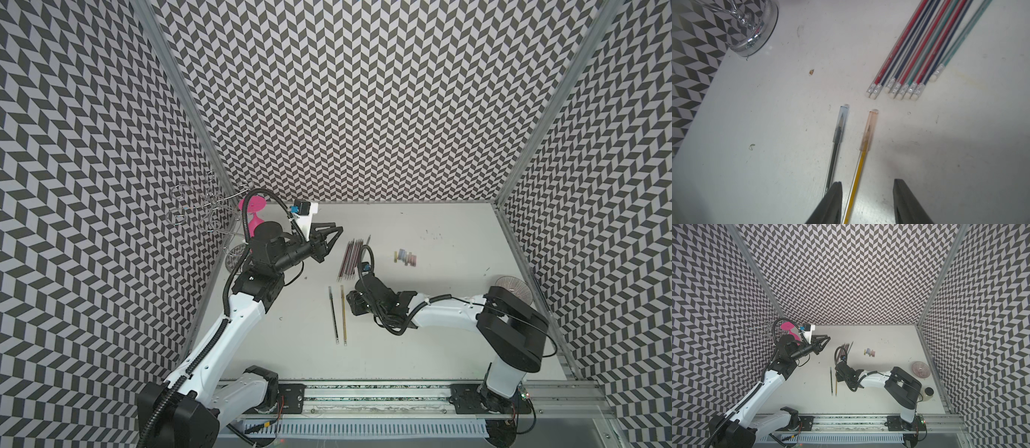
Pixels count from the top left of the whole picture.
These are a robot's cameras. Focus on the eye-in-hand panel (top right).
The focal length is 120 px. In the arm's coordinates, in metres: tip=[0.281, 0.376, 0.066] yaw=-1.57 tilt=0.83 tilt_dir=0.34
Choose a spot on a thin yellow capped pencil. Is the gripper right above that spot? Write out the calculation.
Thin yellow capped pencil: at (859, 170)
Where the gripper would land: (876, 179)
Gap right in the image: about -0.020 m
Gap up in the image: about 0.009 m
Image right, in the arm's axes = (cos(yaw), sin(yaw)) = (cos(-1.57), sin(-1.57)) = (0.001, -1.000)
Image up, in the arm's axes = (-sin(yaw), cos(yaw)) = (1.000, 0.001)
Move = gap right * image right + gap up * image up = -0.020 * (0.001, -1.000) + 0.009 * (1.000, 0.001) = (0.009, 0.020) m
Target = tip + move = (0.281, 0.376) + (0.009, 0.020) = (0.290, 0.396) m
Length of the move = sqrt(0.009^2 + 0.020^2) = 0.022 m
Lined up (within 0.02 m)? 0.022 >= 0.02, so no
